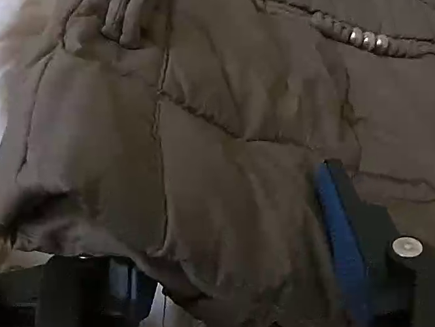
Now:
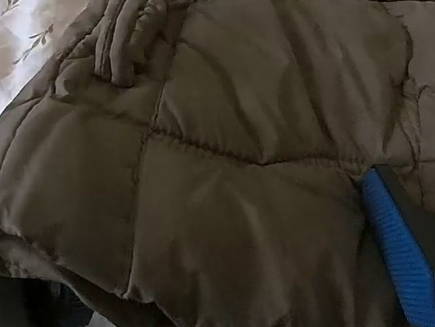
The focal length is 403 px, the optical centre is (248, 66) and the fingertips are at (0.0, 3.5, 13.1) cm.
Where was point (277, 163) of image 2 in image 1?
[257, 142]
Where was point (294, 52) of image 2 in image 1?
[268, 57]
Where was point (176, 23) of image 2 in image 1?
[167, 0]
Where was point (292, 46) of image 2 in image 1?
[266, 51]
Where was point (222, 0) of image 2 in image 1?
out of view
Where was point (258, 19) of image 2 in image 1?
[238, 19]
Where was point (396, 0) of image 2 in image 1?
[340, 40]
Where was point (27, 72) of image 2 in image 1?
[3, 8]
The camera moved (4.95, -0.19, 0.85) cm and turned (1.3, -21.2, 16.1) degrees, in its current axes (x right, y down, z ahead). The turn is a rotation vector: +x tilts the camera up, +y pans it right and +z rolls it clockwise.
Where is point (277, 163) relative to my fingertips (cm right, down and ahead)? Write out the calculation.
In image 1: (257, 142)
Lens distortion: small
With the camera's turn undone = (257, 142) rotated by (-1.3, 21.2, -16.1) degrees = (438, 131)
Parallax in x = 438 - 277 = 161 px
Pixels from centre = 438 - 248 = 190 px
Depth = (focal length × move right - pixels from centre × move ahead) / parallax = (403 × 4.95 - 190 × 0.85) / 161 = (1994.85 - 161.5) / 161 = 1833.35 / 161 = 11.4 cm
Right of the camera = (x - centre x) × depth / focal length = (277 - 248) × 11.4 / 403 = 0.8 cm
Down from the camera = (y - centre y) × depth / focal length = (163 - 66) × 11.4 / 403 = 2.7 cm
From the fingertips = (right, down, depth) - fingertips = (0.8, 2.7, 11.4) - (0.0, 3.5, 13.1) = (0.8, -0.8, -1.7) cm
Between the fingers? maybe
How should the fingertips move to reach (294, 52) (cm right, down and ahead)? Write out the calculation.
In image 1: (268, 57)
Lens distortion: small
With the camera's turn undone = (268, 57) rotated by (-1.3, 21.2, -16.1) degrees = (423, 38)
Parallax in x = 423 - 294 = 129 px
Pixels from centre = 423 - 248 = 175 px
Depth = (focal length × move right - pixels from centre × move ahead) / parallax = (403 × 4.95 - 175 × 0.85) / 129 = (1994.85 - 148.75) / 129 = 1846.1 / 129 = 14.3 cm
Right of the camera = (x - centre x) × depth / focal length = (294 - 248) × 14.3 / 403 = 1.6 cm
Down from the camera = (y - centre y) × depth / focal length = (52 - 66) × 14.3 / 403 = -0.5 cm
From the fingertips = (right, down, depth) - fingertips = (1.6, -0.5, 14.3) - (0.0, 3.5, 13.1) = (1.6, -4.0, 1.2) cm
Between the fingers? no
